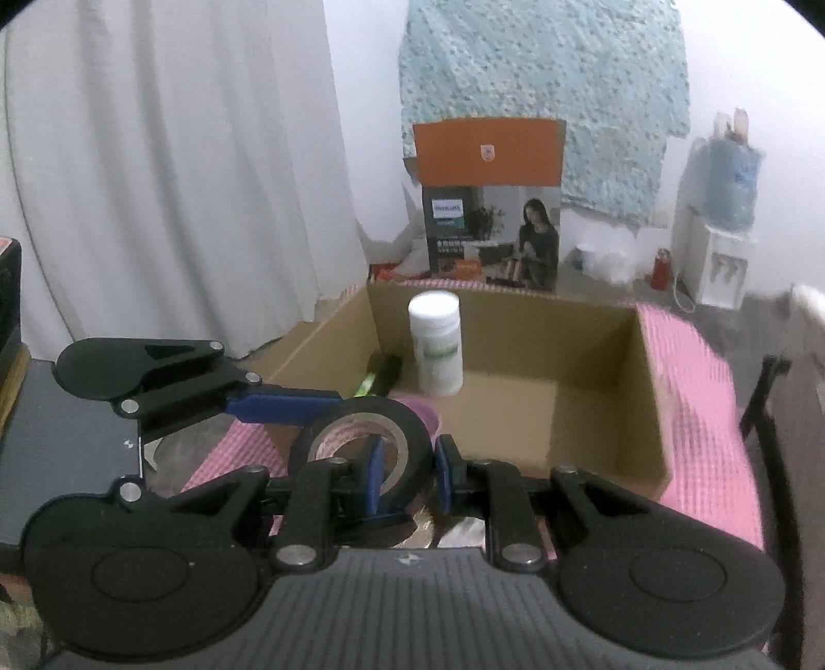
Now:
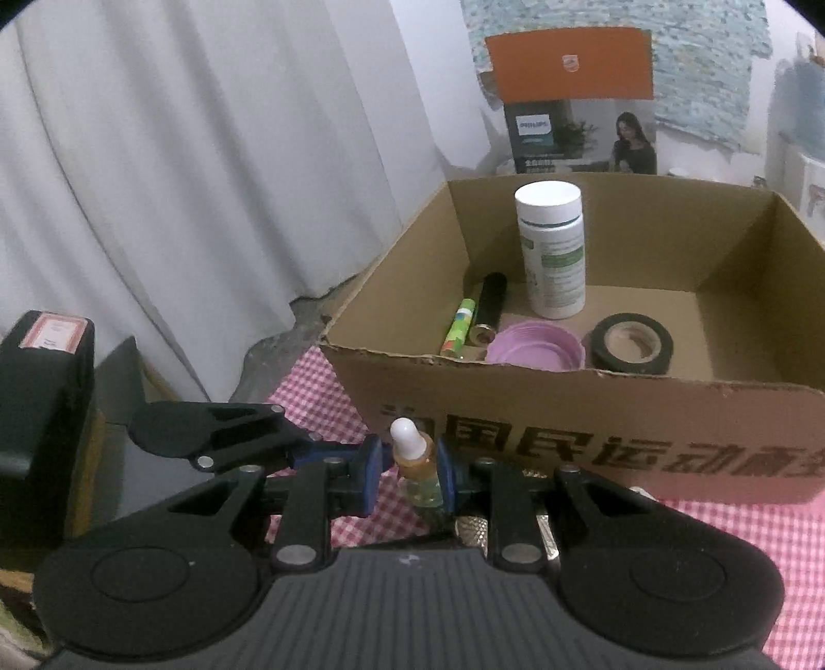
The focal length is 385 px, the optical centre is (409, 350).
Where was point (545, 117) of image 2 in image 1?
[459, 202]
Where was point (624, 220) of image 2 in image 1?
[493, 323]
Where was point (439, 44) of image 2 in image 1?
[373, 118]
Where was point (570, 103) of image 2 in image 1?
[483, 189]
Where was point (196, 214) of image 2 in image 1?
[133, 263]
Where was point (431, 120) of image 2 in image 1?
[356, 193]
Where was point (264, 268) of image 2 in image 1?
[189, 322]
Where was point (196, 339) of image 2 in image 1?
hidden
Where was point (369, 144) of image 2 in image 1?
[296, 210]
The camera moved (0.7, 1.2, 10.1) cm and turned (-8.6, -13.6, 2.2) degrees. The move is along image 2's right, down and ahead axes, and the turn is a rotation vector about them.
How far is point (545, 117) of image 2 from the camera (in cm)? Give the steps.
Match in image 1: (459, 202)
Lens distortion: too large to triangulate
Depth ≈ 85.9 cm
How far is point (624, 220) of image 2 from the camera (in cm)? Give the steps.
Match in image 1: (493, 323)
Lens distortion: too large to triangulate
Depth ≈ 25.7 cm
